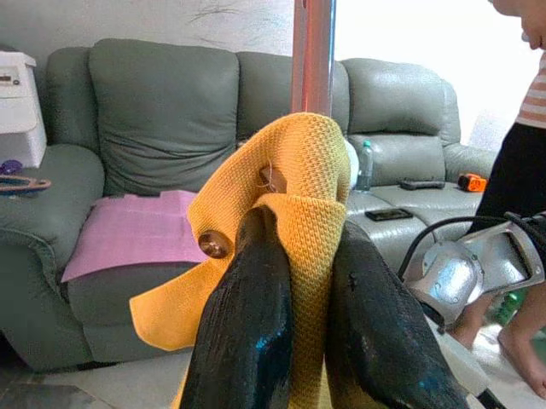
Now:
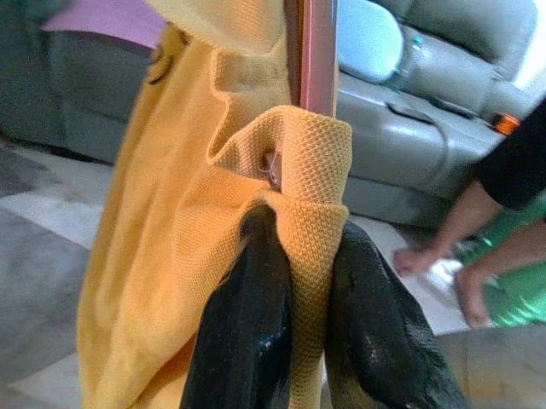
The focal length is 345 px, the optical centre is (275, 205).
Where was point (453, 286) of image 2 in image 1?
[503, 355]
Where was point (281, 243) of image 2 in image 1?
moved
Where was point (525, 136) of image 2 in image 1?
[495, 206]
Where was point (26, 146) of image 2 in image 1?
[56, 375]
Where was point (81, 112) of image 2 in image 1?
[103, 330]
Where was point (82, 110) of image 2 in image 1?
[103, 327]
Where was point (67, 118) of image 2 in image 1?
[91, 339]
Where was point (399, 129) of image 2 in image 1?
[385, 233]
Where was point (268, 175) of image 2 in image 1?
moved
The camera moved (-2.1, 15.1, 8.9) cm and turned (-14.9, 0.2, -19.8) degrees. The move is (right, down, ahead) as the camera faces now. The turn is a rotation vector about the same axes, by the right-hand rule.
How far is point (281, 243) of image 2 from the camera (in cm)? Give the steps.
Same point in image 1: it moved, so can't triangulate
Estimated depth ≈ 7.2 cm
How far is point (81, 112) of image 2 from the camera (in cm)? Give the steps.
Same point in image 1: (103, 330)
Lens distortion: small
Without the rotation = (103, 330) rotated by (14.9, -0.2, 19.8) degrees = (92, 175)
Parallax in y = 175 - 112 = 63 px
Pixels from centre = 175 - 205 = -30 px
Depth = (focal length * move down - pixels from centre * move ahead) / parallax = (345 * 15.1 - (-30) * 8.9) / 63 = (5209.5 - (-267)) / 63 = 5476.5 / 63 = 86.9 cm
